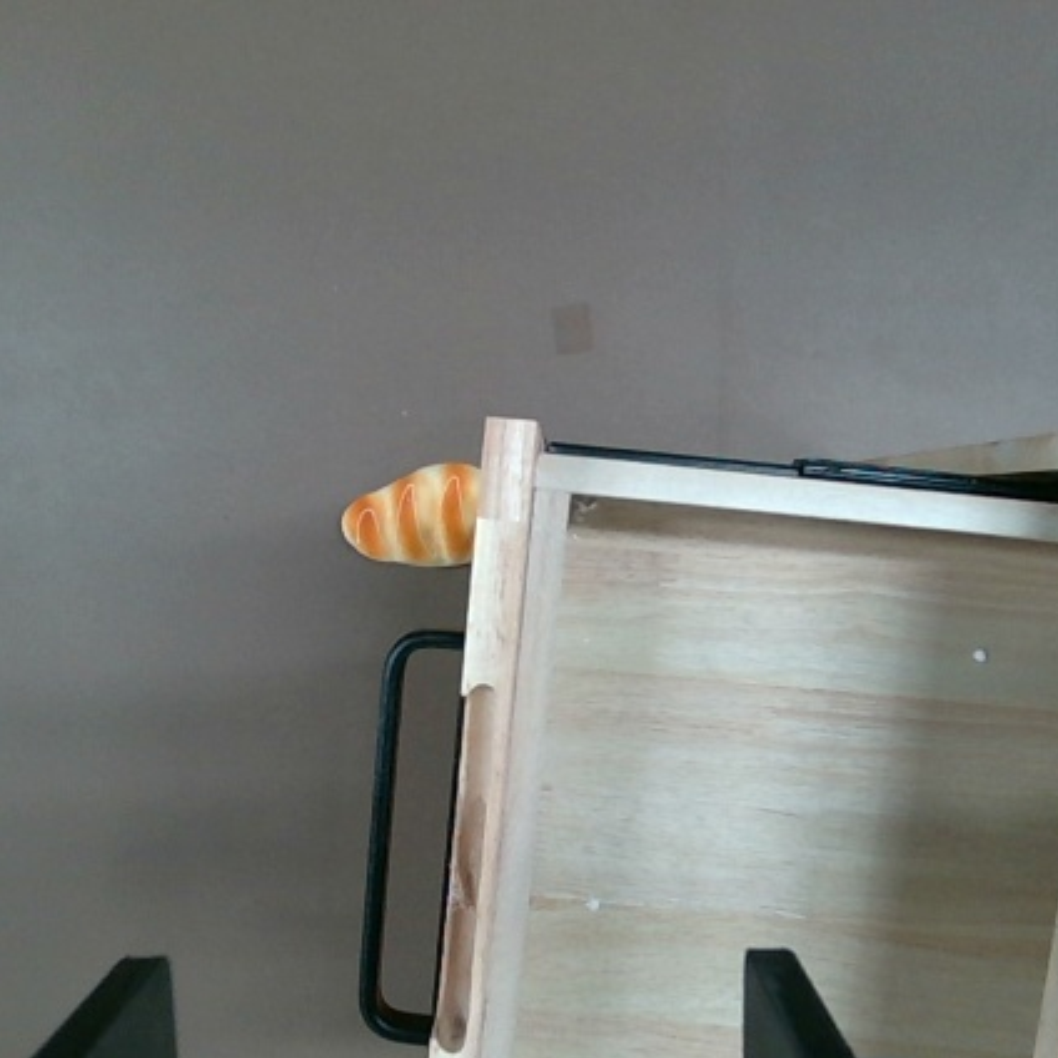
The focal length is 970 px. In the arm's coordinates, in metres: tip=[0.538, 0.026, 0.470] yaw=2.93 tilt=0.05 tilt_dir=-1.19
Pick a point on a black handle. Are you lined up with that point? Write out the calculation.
Black handle: at (397, 1024)
Spot straight below the gripper: (499, 713)
Error right in the picture ≈ -0.045 m
Error up in the picture ≈ -0.139 m
Picture right, in the arm's axes = (cos(yaw), sin(yaw)) = (cos(2.93), sin(2.93)) = (-0.978, 0.210)
Picture up, in the arm's axes = (-sin(yaw), cos(yaw)) = (-0.210, -0.978)
Move = error right · picture right + error up · picture up = -0.045 · (-0.978, 0.210) + (-0.139) · (-0.210, -0.978) = (0.073, 0.126) m
Target = tip + move = (0.538, 0.026) + (0.073, 0.126) = (0.611, 0.152) m
Length of the move = √(0.073² + 0.126²) = 0.146 m
Lined up (within 0.02 m)? 0.146 ≥ 0.02, so no
